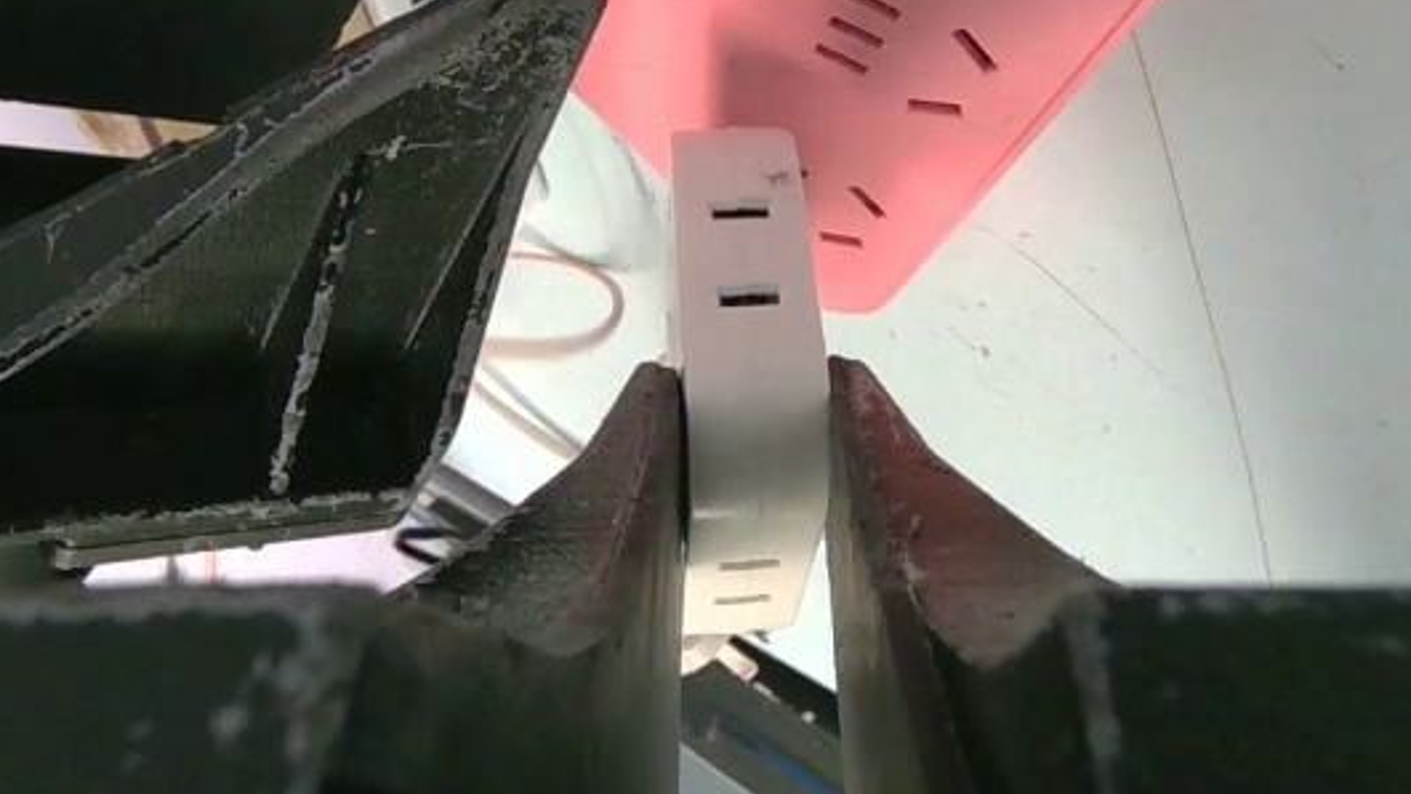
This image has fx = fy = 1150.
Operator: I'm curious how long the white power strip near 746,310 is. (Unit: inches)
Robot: That's around 2.6 inches.
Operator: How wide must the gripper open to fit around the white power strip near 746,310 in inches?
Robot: Around 0.6 inches, I'd say.
